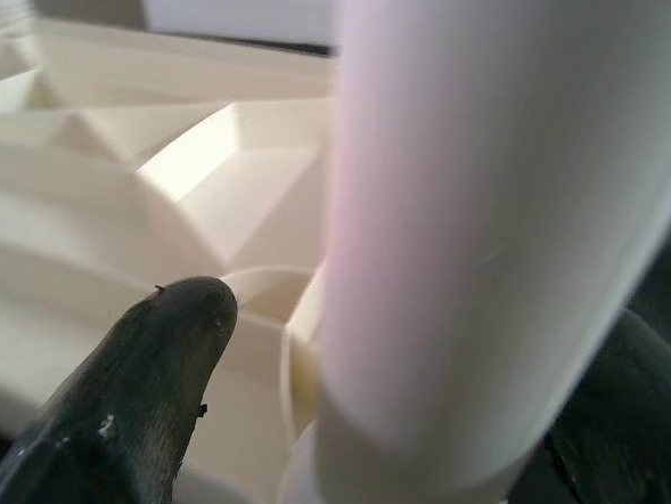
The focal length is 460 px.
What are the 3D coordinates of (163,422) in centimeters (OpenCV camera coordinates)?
(-2.5, 2.4, 6.5)

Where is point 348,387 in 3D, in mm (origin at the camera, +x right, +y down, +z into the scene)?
(2, 19, 65)

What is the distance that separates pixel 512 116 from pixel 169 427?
6.0cm

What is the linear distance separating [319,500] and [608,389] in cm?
5.0

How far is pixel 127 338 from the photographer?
2.70 inches

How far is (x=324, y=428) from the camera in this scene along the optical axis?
7.5 centimetres

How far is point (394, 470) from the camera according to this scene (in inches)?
2.52

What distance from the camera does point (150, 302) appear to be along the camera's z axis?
3.14 inches

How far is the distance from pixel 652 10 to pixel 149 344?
0.227 feet

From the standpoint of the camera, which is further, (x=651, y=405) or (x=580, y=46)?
(x=651, y=405)

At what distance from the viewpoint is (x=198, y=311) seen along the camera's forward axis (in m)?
0.081

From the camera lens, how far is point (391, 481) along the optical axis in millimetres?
66

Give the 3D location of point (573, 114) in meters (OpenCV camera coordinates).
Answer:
(0.020, -0.012, 0.039)

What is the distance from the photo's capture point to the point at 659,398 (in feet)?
0.200

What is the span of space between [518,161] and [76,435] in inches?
2.31

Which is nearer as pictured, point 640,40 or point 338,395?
point 640,40

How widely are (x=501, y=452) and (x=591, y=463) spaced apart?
0.053 feet

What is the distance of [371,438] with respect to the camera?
2.50 inches

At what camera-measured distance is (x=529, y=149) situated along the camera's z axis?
42 millimetres

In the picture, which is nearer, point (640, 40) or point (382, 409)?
point (640, 40)
